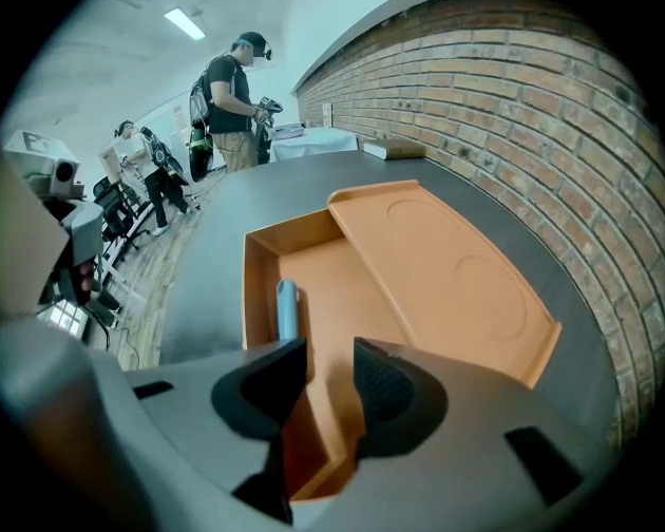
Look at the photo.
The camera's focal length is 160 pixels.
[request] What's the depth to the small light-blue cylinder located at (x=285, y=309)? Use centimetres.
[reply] 14.4 centimetres
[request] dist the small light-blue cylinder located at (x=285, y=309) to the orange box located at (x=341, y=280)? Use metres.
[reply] 0.074 metres
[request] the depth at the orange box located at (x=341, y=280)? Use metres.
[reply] 0.187 metres
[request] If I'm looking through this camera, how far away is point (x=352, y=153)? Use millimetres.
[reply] 551 millimetres
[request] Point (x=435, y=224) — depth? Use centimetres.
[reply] 14.8 centimetres
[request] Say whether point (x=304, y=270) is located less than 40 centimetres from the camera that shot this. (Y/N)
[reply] Y
